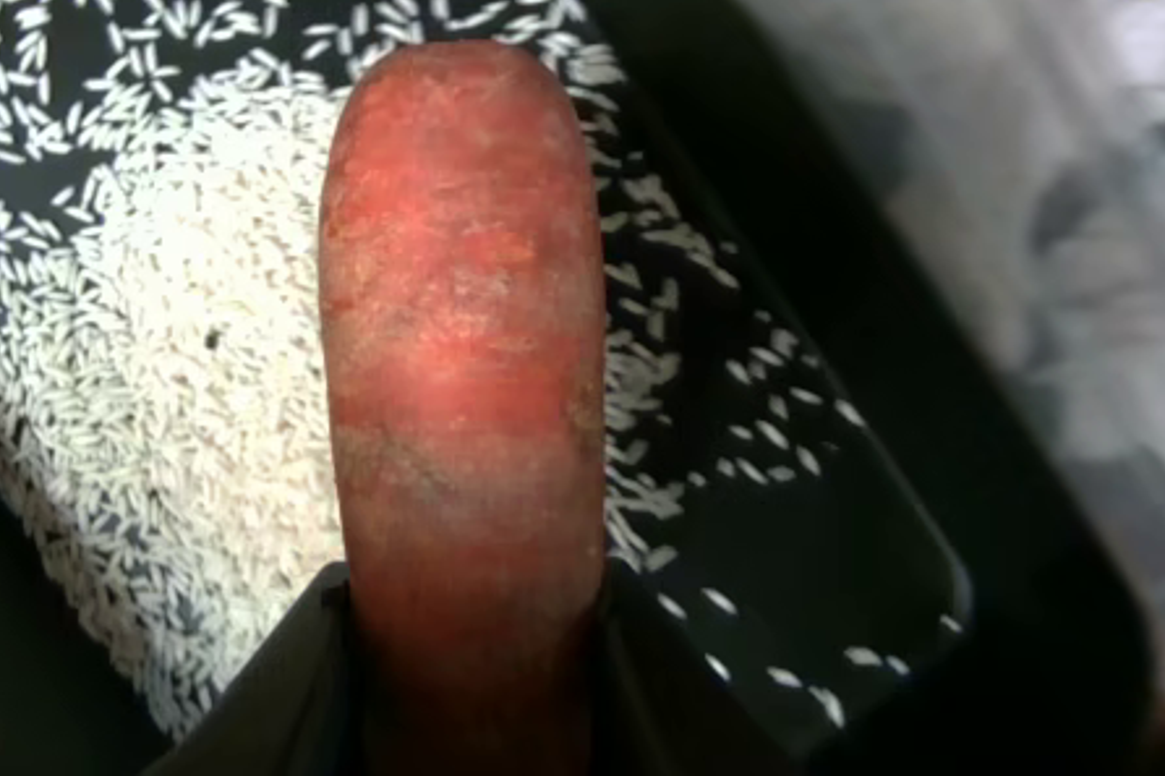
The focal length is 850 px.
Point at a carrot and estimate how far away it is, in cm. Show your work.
Pixel: (463, 280)
Edge pixels: (330, 408), (599, 408)
Span in the image = 599 - 330 = 269 px
Real span ≈ 2.6 cm
Distance = focal length · real span / span in the image = 850 · 2.6 / 269 = 8.2 cm
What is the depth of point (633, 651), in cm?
7.1
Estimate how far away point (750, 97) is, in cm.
17.5
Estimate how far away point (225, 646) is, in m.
0.186
